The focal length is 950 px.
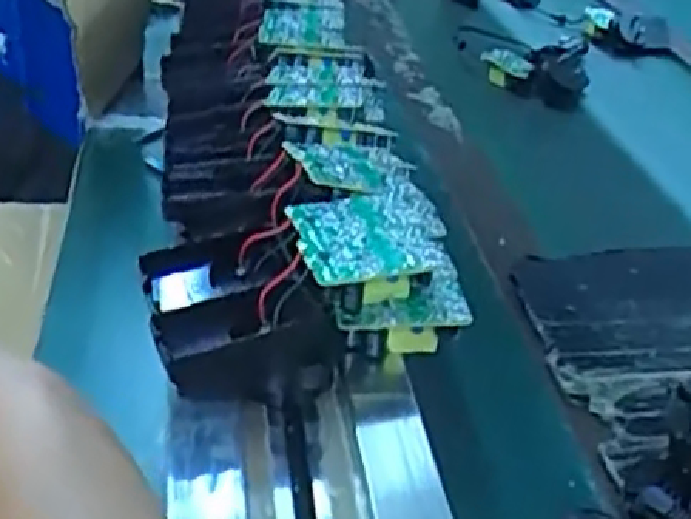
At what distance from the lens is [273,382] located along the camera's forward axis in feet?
1.41

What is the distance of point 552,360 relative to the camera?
0.56 metres

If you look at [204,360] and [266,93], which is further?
[266,93]

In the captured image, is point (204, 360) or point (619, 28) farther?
point (619, 28)

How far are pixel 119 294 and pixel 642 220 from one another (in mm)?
487

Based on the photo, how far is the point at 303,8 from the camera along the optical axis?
77.8cm

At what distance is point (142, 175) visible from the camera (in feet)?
2.59

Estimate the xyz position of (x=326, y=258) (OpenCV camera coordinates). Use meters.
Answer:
(-0.009, 0.000, 0.440)

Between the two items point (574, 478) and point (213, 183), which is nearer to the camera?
point (574, 478)

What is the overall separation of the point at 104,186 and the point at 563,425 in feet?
1.49

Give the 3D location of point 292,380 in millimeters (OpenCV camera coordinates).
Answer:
(-24, 54, 429)

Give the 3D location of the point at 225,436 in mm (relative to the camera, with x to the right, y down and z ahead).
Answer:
(-51, 75, 408)

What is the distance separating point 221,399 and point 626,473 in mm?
212

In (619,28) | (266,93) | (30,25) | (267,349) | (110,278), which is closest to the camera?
(267,349)

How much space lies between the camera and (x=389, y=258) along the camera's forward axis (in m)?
0.44

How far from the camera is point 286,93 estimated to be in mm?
625

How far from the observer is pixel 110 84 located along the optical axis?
2.823 feet

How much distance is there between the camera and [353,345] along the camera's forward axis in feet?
1.48

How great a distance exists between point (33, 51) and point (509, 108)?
0.73 m

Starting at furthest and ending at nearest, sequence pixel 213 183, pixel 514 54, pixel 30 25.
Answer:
pixel 30 25 → pixel 514 54 → pixel 213 183

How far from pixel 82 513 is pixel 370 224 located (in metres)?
0.23

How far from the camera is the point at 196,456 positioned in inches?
16.11

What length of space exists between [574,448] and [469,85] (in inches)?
24.82
